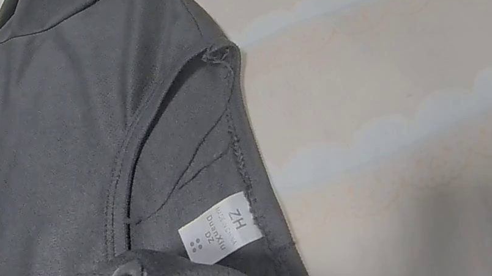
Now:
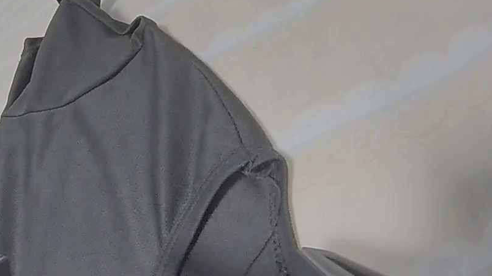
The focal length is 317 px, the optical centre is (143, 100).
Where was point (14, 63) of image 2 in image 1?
[0, 0]
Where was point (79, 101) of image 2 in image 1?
[60, 25]
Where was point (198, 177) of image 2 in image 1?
[162, 68]
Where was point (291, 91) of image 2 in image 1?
[249, 4]
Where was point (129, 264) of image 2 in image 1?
[95, 148]
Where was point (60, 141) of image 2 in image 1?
[40, 58]
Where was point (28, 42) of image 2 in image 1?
out of view
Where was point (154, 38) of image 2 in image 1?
out of view
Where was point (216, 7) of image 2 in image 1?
out of view
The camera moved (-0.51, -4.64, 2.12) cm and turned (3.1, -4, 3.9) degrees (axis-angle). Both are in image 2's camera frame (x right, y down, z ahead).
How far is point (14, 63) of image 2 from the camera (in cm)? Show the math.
Same point in image 1: (0, 0)
Lens distortion: too large to triangulate
Depth ≈ 38.3 cm
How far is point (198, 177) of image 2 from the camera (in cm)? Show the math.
Same point in image 1: (162, 68)
Lens distortion: small
With the camera's turn undone = (162, 68) rotated by (-3.1, 4, -3.9) degrees = (183, 83)
Parallax in y = 83 - 177 = -94 px
Pixels from centre = 83 - 100 = -17 px
Depth = (focal length × move down - pixels from centre × move ahead) / parallax = (317 × (-4.64) - (-17) × 2.12) / (-94) = (-1470.88 - (-36.04)) / (-94) = -1434.84 / (-94) = 15.3 cm
